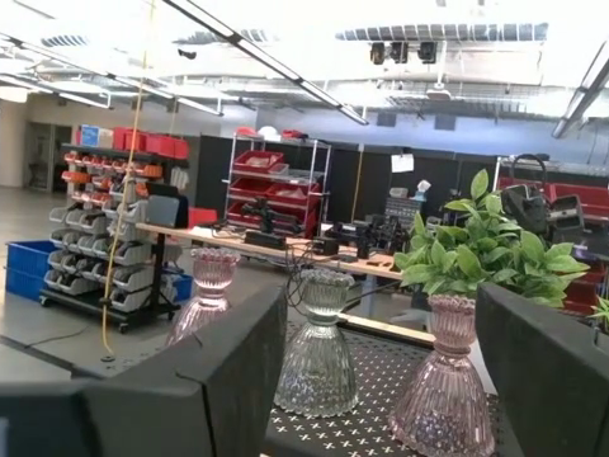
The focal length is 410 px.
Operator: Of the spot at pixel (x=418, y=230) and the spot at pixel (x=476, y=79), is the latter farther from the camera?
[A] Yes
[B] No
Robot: [A]
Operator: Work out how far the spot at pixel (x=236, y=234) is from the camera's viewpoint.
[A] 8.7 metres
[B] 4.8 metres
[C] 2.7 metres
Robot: [C]
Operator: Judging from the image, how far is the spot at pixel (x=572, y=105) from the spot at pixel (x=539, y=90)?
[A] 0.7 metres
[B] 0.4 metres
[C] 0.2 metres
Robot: [B]
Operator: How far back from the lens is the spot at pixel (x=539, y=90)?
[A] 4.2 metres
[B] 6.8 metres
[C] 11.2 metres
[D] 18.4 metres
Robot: [A]
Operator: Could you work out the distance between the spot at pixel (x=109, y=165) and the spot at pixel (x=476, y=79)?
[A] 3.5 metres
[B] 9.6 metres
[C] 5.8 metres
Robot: [A]
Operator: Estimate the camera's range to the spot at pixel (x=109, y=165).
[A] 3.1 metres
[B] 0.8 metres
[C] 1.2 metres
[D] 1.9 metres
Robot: [A]
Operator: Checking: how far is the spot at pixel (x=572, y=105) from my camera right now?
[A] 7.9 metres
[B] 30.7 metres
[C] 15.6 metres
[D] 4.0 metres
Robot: [D]
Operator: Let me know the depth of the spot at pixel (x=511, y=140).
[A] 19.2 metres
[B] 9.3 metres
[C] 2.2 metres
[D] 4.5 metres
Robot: [D]
